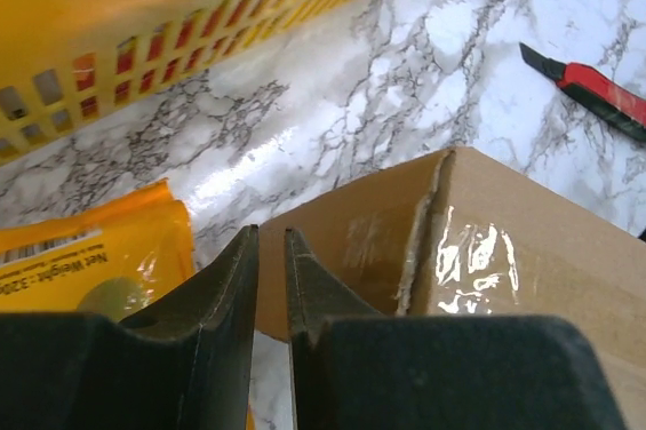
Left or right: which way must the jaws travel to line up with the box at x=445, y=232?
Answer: Right
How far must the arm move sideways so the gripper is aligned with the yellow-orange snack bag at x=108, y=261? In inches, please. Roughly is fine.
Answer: Left: 3 inches
